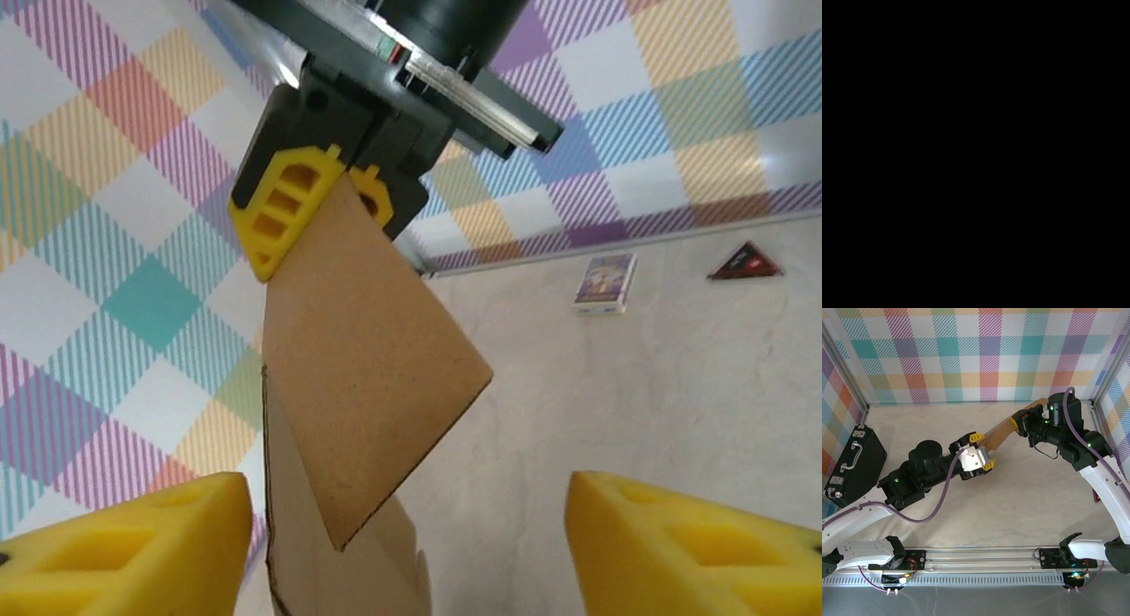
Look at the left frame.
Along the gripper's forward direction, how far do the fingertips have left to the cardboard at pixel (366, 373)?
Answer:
1.6 cm
